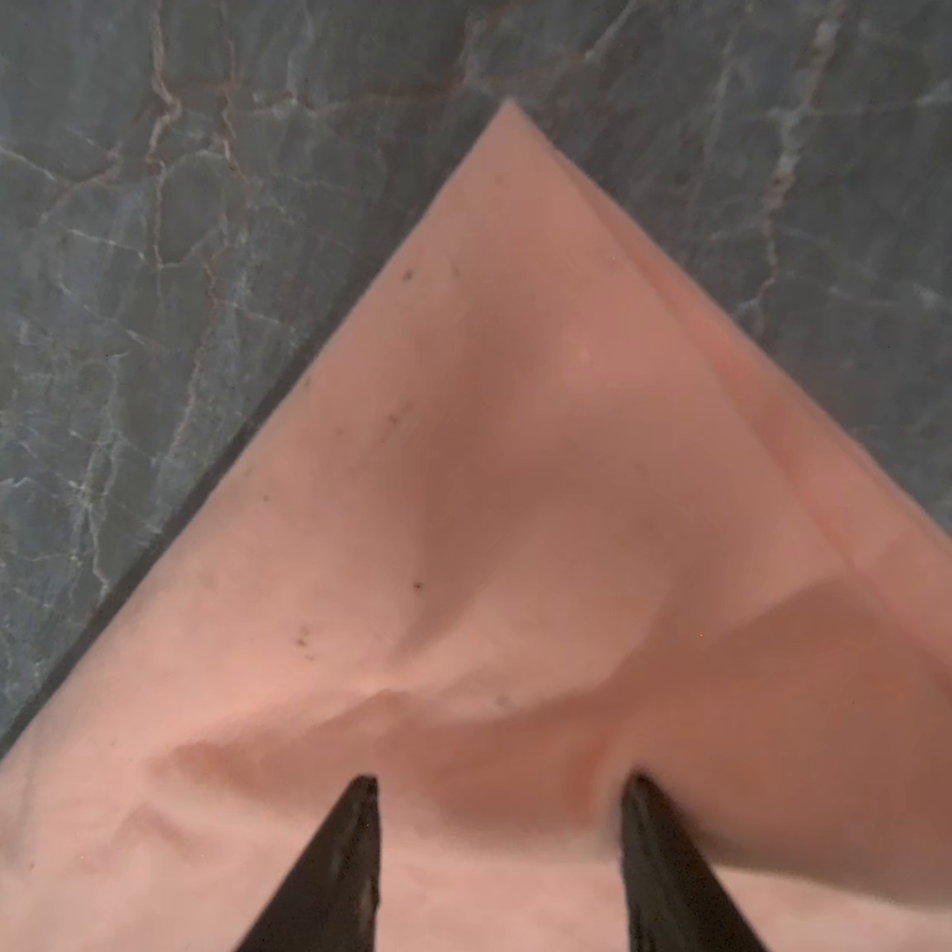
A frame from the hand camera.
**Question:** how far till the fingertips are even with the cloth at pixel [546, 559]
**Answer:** 2.5 centimeters

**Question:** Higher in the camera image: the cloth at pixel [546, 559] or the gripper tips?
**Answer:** the cloth at pixel [546, 559]

